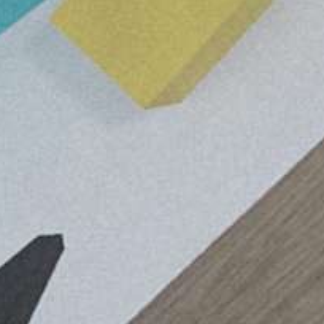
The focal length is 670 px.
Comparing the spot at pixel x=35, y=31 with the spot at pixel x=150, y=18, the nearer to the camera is the spot at pixel x=150, y=18.
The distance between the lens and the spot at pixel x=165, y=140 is 40.2 cm.
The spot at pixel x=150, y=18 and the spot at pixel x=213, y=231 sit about 14.7 cm from each other.
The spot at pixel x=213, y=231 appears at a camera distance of 40.3 cm.
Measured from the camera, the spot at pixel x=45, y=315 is 43.4 cm away.
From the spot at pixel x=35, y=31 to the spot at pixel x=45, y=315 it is 17.4 cm.
